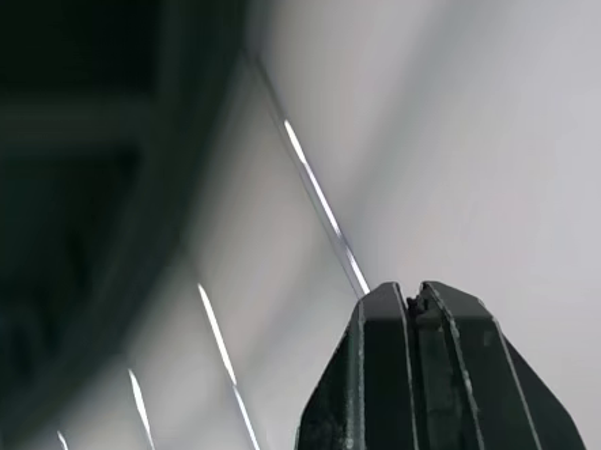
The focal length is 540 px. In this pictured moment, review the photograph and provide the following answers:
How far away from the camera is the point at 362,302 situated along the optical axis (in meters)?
0.082

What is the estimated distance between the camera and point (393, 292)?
8.5 cm

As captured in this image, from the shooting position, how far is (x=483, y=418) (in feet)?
0.200

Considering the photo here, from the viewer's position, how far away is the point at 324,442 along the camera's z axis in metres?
0.062

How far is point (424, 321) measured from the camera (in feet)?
0.257

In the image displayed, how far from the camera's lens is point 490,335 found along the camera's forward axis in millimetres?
72

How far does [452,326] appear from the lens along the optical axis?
0.243 feet

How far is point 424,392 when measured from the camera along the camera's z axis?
67mm

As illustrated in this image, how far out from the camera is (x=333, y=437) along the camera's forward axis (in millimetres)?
62
